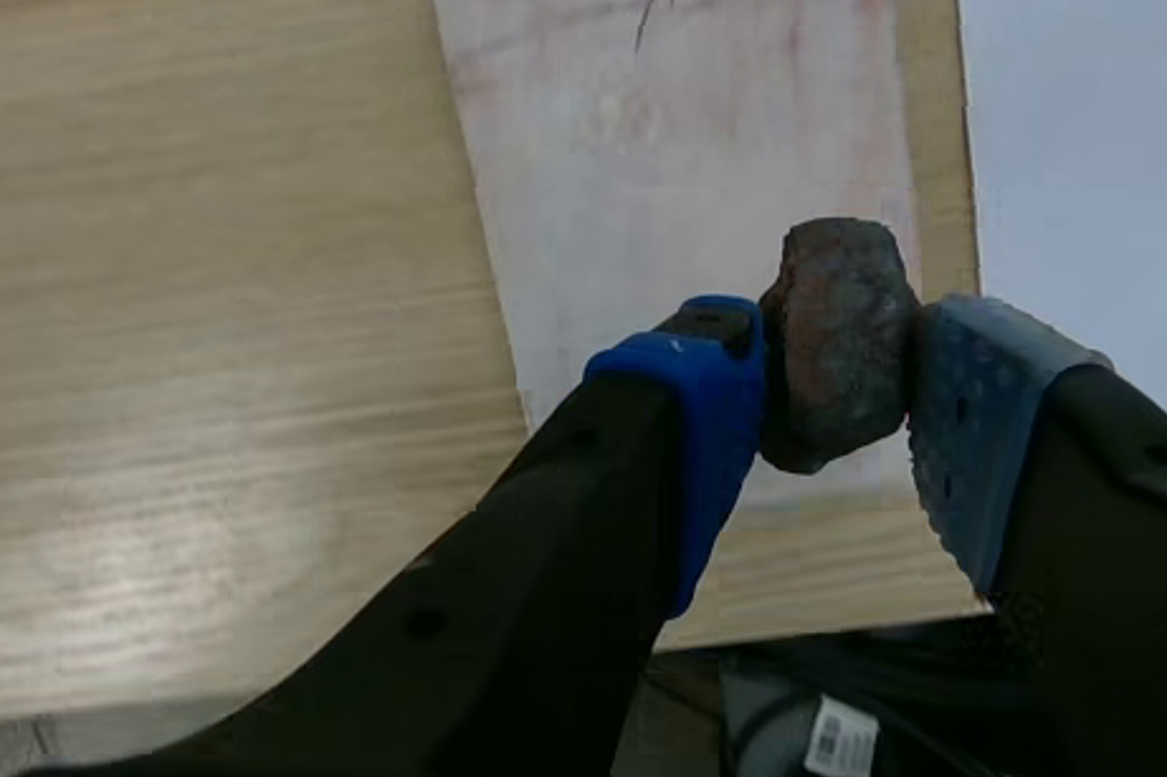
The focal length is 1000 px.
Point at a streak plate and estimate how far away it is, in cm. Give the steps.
Pixel: (672, 82)
Edge pixels: (466, 143), (896, 59)
Apparent span = sqrt((896 - 466)^2 + (143 - 59)^2) = 438 px
Actual span: about 6.4 cm
Depth = focal length * actual span / apparent span = 1000 * 6.4 / 438 = 14.6 cm
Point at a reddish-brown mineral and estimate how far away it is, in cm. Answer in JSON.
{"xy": [844, 337], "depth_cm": 13.4}
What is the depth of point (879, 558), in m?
0.175
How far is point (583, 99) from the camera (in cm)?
14.6
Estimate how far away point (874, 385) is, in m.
0.137
